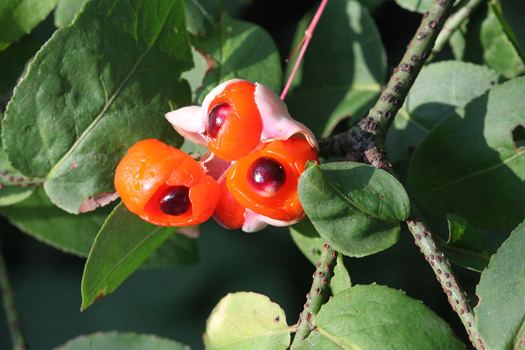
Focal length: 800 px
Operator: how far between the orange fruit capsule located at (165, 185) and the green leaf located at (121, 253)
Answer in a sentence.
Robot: That's roughly 10 millimeters.
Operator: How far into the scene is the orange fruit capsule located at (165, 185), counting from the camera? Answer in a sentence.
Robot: Its depth is about 55 millimeters.
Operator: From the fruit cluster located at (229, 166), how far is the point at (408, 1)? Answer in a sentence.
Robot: My estimate is 29 millimeters.
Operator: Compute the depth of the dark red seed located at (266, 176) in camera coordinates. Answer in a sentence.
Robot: It's roughly 53 millimeters from the lens.
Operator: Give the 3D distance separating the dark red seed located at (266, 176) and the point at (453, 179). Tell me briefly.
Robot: Roughly 20 millimeters.
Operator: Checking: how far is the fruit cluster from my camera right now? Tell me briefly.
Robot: About 59 millimeters from the camera.
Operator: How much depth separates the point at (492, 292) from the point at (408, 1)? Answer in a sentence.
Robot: That's about 24 millimeters.
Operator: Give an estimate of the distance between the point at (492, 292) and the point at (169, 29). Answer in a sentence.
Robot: It comes to 31 millimeters.
